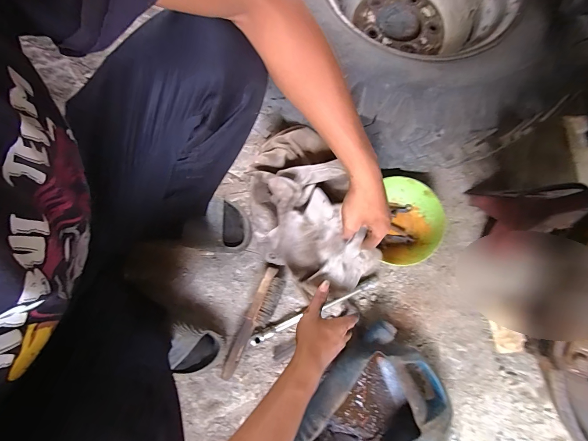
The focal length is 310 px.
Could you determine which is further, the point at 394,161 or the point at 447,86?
the point at 394,161

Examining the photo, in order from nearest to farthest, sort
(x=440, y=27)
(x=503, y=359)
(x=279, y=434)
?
(x=279, y=434) → (x=503, y=359) → (x=440, y=27)

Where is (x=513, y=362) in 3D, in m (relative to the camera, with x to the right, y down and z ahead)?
(0.477, 0.308, 0.666)

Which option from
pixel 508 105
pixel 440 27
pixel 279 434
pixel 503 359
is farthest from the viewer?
pixel 440 27

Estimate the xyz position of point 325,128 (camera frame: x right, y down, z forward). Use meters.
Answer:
(0.038, -0.112, 0.371)

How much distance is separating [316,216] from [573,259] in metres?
0.35

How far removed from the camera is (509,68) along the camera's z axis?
55.7 cm

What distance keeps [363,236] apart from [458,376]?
1.429 feet

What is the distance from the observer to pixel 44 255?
0.775 ft

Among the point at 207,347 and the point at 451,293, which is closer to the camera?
the point at 207,347

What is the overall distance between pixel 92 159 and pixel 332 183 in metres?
0.39

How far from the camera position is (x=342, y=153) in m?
0.39

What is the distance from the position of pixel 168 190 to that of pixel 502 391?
2.568ft

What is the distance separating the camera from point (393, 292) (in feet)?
2.33

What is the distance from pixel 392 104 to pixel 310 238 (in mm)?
291

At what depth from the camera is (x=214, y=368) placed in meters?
0.63

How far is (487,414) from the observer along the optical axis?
646mm

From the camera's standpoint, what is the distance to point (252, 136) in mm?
771

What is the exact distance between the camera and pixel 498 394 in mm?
654

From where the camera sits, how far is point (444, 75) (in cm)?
56.7

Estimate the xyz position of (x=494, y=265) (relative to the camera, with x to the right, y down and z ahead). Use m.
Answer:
(0.440, 0.098, 0.670)

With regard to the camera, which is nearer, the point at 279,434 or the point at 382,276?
the point at 279,434

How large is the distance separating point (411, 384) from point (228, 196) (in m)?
0.55
